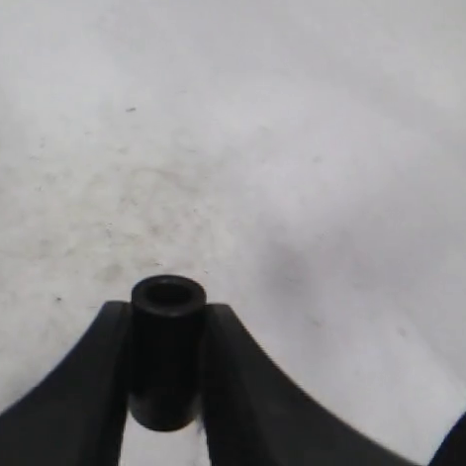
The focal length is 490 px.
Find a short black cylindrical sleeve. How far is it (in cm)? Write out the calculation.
Position in the image: (166, 351)
Endpoints: (164, 431), (169, 275)
Span in the image = √((169 - 164)² + (431 - 275)²) = 156 px
Actual span ≈ 3.6 cm
Depth = focal length × actual span / span in the image = 490 × 3.6 / 156 = 11.3 cm
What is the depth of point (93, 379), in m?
0.081
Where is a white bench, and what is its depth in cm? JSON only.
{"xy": [261, 159], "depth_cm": 48.5}
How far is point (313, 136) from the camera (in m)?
0.538
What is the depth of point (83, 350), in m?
0.091
